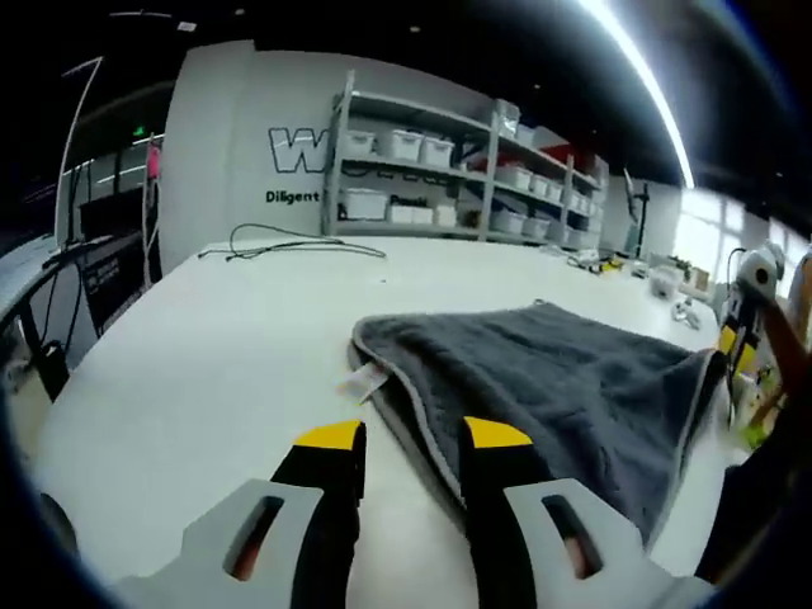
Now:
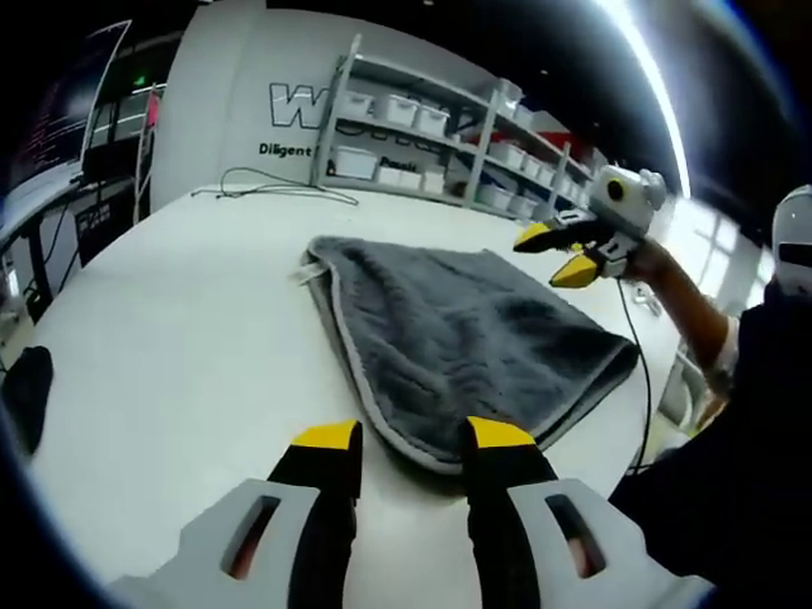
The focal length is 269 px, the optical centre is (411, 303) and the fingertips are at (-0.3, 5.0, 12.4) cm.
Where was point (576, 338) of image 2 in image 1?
[670, 388]
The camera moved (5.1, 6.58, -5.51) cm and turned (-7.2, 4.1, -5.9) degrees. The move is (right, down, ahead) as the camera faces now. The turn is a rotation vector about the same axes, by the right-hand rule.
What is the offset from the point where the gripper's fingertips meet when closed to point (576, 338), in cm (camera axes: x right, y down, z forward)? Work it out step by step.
In image 1: (670, 388)
Lens distortion: too large to triangulate
Depth by eye: about 26.5 cm
Right of the camera: about 18.9 cm
Down from the camera: about 3.9 cm
Offset = (right, down, depth) - fingertips = (18.9, 3.9, 26.5) - (-0.3, 5.0, 12.4) = (19.2, -1.1, 14.1) cm
Between the fingers? no
